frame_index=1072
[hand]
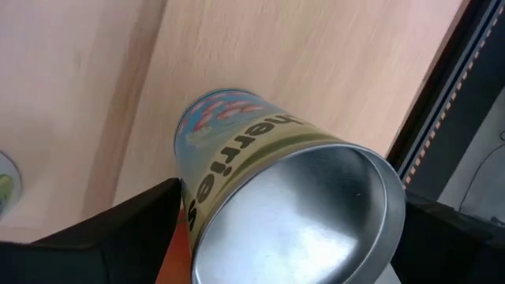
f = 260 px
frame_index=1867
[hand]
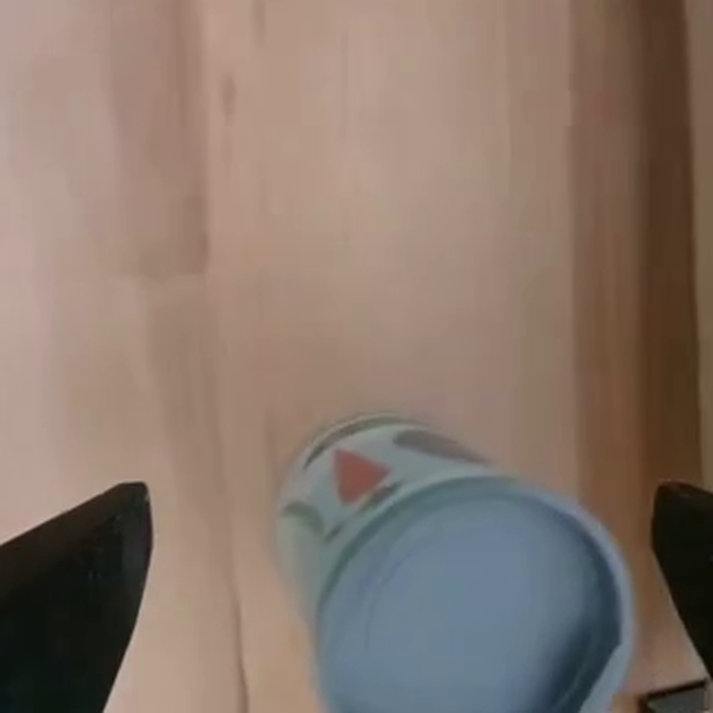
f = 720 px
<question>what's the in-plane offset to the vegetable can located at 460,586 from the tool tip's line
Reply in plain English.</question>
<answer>1.1 centimetres to the right and 2.7 centimetres down, then it's aligned.</answer>
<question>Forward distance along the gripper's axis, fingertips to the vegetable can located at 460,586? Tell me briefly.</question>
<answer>About 1.8 centimetres.</answer>
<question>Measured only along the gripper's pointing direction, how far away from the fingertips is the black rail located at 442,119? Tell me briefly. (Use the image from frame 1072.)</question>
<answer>Around 16.4 centimetres forward.</answer>
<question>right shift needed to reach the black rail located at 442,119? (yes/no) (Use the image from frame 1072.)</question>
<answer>yes</answer>
